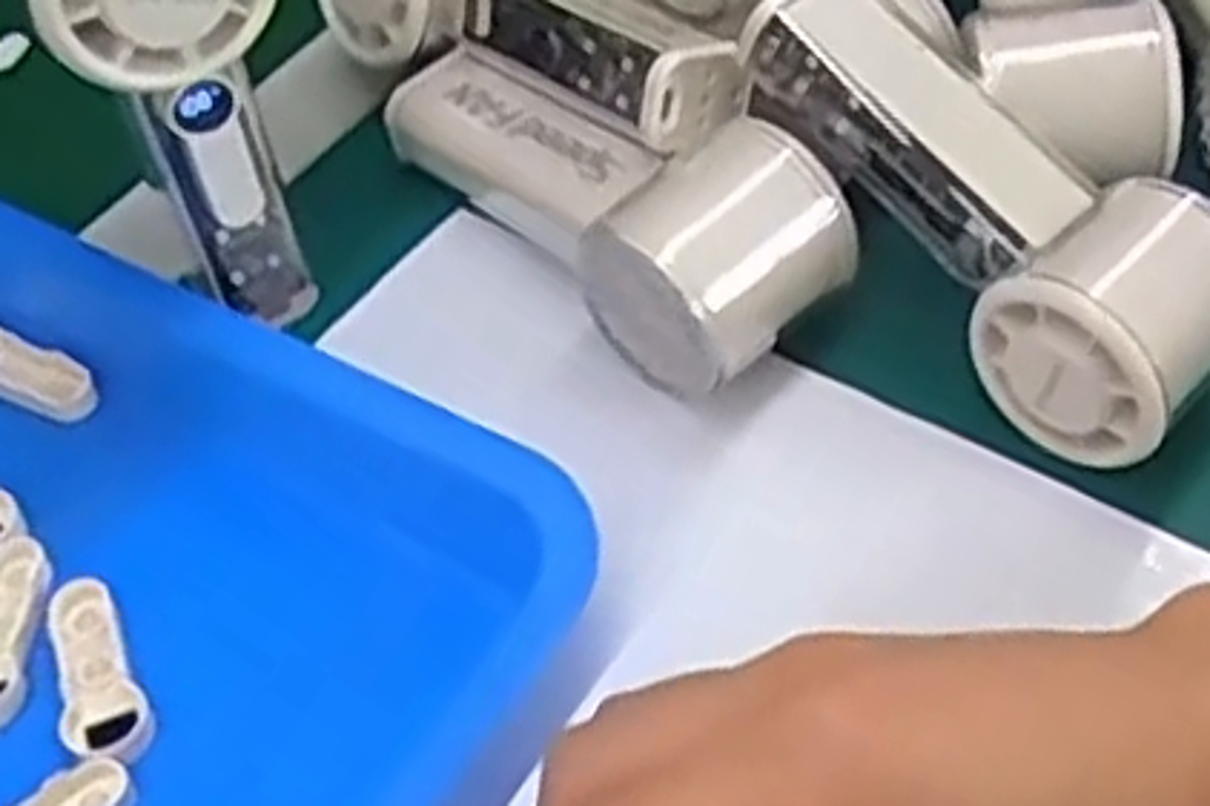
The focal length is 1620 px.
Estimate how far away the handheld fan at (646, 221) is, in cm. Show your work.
Edges: (455, 48), (776, 340)
Actual size ≈ 12.4 cm
Apparent size = sqrt((776 - 455)^2 + (340 - 48)^2) = 434 px
Distance = focal length * actual size / apparent size = 1620 * 12.4 / 434 = 46.3 cm
